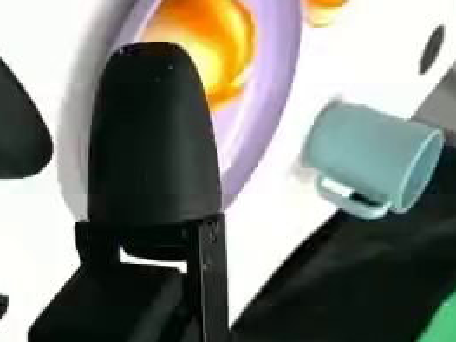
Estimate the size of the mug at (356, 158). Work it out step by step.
Actual span ≈ 11.4 cm
Edges: (306, 142), (426, 182)
Apparent span = √((426 − 306)² + (182 − 142)²) = 126 px
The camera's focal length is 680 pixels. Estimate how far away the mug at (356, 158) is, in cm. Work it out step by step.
Distance from the camera = focal length × actual span / apparent span = 680 × 11.4 / 126 = 61.5 cm
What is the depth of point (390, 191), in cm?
56.3
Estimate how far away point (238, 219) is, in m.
0.56
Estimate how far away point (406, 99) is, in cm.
76.0
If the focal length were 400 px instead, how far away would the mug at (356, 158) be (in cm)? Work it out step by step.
Distance from the camera = focal length × actual span / apparent span = 400 × 11.4 / 126 = 36.2 cm
